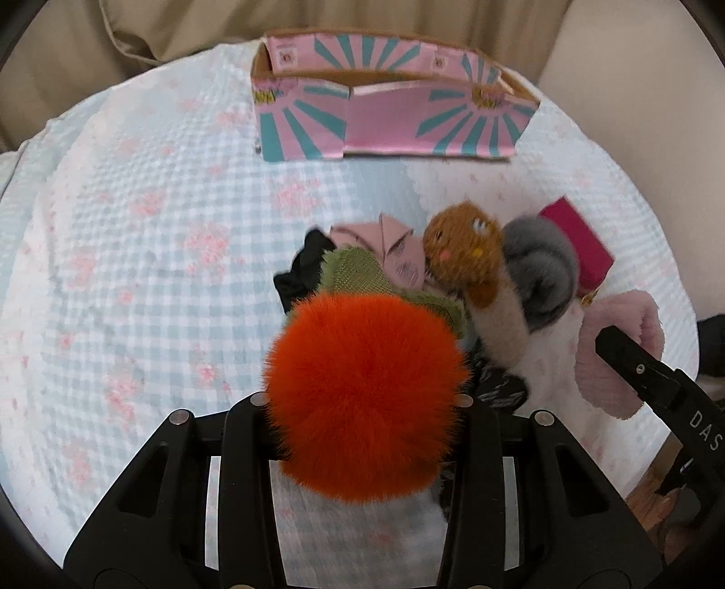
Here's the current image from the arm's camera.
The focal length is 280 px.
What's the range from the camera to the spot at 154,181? 9.2 inches
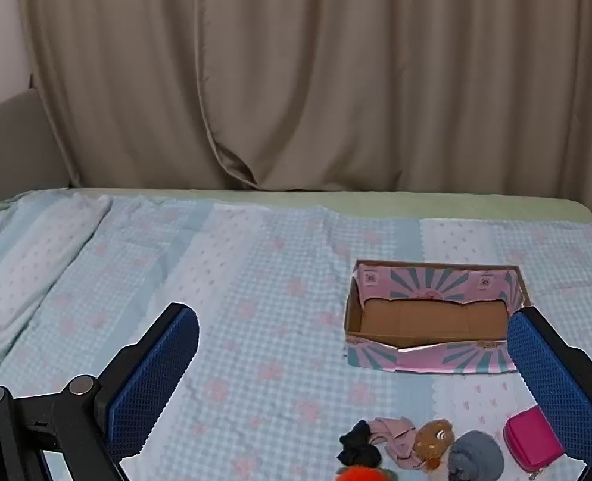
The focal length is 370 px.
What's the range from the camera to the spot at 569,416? 2.5 inches
